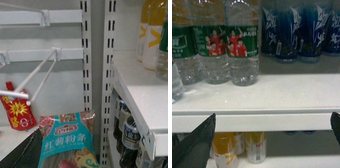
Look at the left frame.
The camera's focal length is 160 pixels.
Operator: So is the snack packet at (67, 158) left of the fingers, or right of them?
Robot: Left.
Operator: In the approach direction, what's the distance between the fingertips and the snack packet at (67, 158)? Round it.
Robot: 0.20 m.
